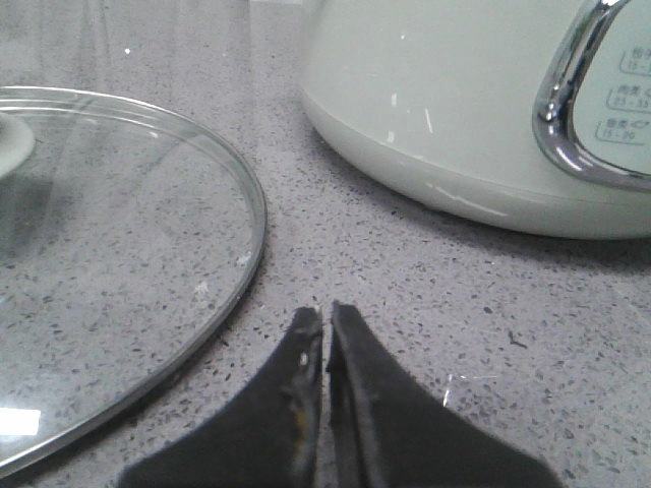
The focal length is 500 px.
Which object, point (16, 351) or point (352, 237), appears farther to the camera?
point (352, 237)

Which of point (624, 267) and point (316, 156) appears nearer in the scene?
point (624, 267)

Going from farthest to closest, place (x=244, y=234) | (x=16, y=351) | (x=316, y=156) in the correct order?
(x=316, y=156)
(x=244, y=234)
(x=16, y=351)

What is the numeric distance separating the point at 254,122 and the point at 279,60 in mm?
130

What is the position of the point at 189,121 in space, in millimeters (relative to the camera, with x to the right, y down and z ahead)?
(-83, -62, 307)

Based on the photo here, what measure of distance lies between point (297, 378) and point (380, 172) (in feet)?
0.533

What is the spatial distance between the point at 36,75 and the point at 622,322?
370 millimetres

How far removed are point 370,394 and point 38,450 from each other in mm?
106

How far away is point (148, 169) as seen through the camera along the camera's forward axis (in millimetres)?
258

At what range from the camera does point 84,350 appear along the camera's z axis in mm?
162

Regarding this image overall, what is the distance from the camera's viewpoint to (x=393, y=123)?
0.688 ft

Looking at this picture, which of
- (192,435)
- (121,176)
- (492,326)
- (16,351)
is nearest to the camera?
(192,435)

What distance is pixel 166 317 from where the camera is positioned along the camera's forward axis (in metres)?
0.177

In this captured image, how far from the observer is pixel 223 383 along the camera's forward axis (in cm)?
15.9

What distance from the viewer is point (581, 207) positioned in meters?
0.195

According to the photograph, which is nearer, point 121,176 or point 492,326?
point 492,326

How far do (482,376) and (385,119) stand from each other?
108 millimetres

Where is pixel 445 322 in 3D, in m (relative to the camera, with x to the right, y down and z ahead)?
(0.045, 0.038, 0.192)

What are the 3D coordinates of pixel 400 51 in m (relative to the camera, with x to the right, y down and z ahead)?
(0.029, -0.067, 0.197)

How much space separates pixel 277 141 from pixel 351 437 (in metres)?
0.240

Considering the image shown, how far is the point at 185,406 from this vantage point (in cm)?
15.1

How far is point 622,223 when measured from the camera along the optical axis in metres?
0.199

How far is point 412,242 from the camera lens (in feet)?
0.754
